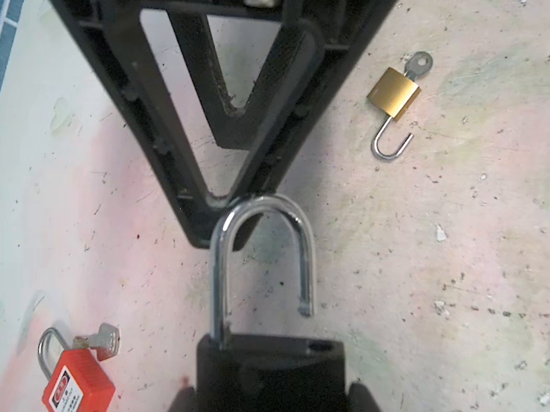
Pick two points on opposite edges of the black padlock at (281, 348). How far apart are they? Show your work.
Real size: about 3.1 cm
Edge pixels: (197, 348), (343, 348)
Size in pixels = 343 - 197 = 146 px
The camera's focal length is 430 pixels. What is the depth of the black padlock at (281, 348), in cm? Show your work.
Depth = focal length * real size / size in pixels = 430 * 3.1 / 146 = 9.1 cm
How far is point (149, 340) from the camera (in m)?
0.294
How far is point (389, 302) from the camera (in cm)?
21.1
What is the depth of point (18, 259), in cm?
41.4
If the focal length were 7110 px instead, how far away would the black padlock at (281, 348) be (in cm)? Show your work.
Depth = focal length * real size / size in pixels = 7110 * 3.1 / 146 = 151.0 cm
